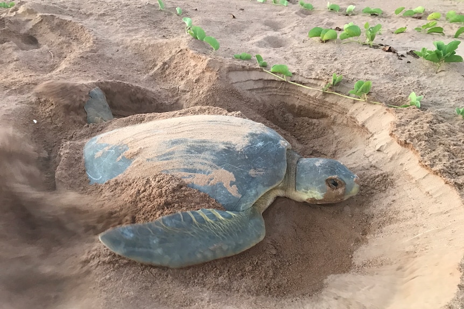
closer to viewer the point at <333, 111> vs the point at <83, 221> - The point at <83, 221>
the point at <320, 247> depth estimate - 5.0 feet
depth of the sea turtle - 4.9 feet
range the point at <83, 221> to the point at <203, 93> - 3.4 feet
